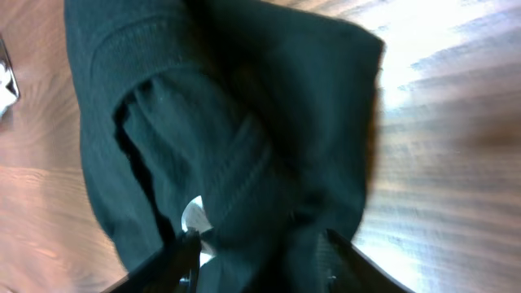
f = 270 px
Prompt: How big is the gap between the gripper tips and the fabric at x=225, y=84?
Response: About 7.4 centimetres.

